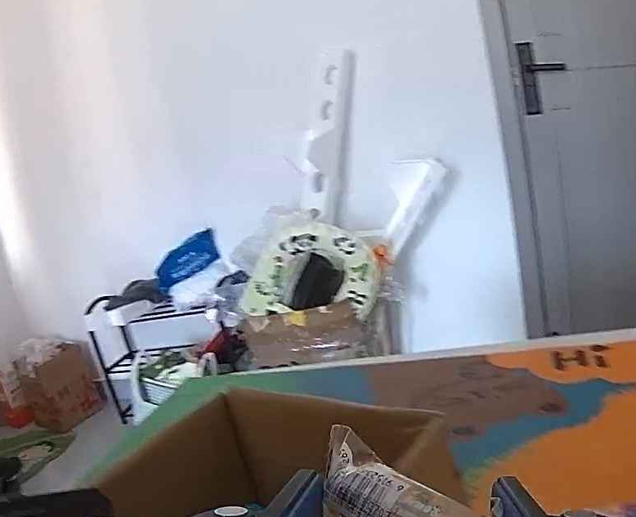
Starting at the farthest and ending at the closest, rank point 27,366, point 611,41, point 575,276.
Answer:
point 27,366 > point 575,276 > point 611,41

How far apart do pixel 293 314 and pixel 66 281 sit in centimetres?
127.2

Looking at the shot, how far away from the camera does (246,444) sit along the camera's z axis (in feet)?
1.227

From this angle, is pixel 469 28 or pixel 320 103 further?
pixel 320 103

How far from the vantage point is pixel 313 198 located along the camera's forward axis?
6.535 feet

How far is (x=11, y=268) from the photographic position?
8.672 feet

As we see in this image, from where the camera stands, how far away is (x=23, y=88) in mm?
2363

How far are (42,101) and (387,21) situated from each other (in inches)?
57.31

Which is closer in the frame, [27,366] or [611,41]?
[611,41]

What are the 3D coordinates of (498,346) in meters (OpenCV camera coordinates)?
(0.179, 0.086, 0.587)

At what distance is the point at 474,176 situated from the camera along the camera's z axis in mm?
1907

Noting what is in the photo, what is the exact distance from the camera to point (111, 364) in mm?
2443

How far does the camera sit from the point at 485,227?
6.354ft

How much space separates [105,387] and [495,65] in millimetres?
2059

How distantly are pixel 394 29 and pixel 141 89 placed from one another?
3.141ft

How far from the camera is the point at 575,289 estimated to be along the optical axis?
75.06 inches

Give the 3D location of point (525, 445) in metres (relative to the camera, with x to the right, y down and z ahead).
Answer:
(0.149, 0.134, 0.410)

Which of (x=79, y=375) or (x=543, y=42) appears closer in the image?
(x=543, y=42)

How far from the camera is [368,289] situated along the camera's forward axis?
1.783 m

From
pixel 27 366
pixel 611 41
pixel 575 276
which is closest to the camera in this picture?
pixel 611 41

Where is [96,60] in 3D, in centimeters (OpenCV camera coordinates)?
(-88.5, -78.9, 221.9)

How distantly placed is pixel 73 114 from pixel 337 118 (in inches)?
44.57

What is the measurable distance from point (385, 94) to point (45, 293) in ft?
5.731
